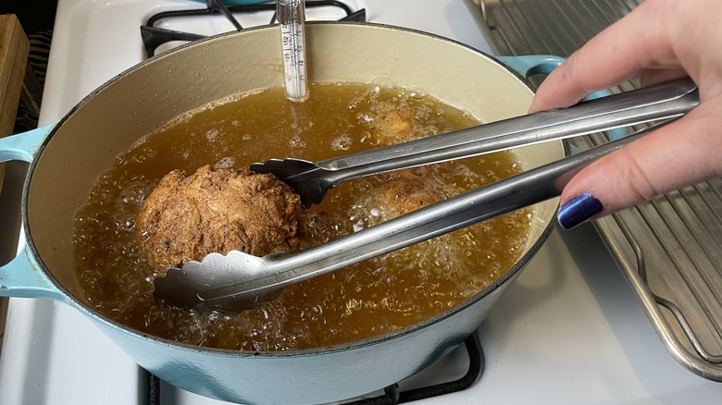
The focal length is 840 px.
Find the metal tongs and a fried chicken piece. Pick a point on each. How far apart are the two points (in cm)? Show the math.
Metal tongs: pixel (432, 220), depth ≈ 41.5 cm
Fried chicken piece: pixel (217, 215), depth ≈ 48.0 cm
Difference in the image plane ≈ 11.8 cm
Depth difference = 48.0 - 41.5 = 6.5 cm
Straight-line distance = sqrt(difference in the image plane^2 + depth difference^2) = sqrt(11.8^2 + 6.5^2) = 13.5 cm
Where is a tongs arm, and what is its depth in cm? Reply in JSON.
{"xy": [393, 234], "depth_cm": 42.2}
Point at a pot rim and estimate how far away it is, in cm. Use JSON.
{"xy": [269, 354], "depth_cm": 38.6}
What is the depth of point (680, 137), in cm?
37.5
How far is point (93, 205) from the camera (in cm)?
53.6
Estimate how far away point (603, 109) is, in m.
0.43
